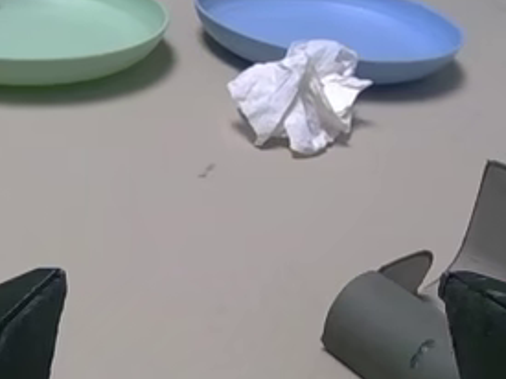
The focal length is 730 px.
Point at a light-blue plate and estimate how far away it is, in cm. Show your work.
Pixel: (254, 13)
Edge pixels: (195, 4), (456, 50)
Apparent size = √((456 − 195)² + (50 − 4)²) = 265 px
Real size ≈ 18.4 cm
Depth = focal length × real size / apparent size = 730 × 18.4 / 265 = 50.7 cm
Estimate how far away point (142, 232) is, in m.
0.294
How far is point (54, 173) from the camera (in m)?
0.327
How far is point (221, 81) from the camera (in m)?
0.445
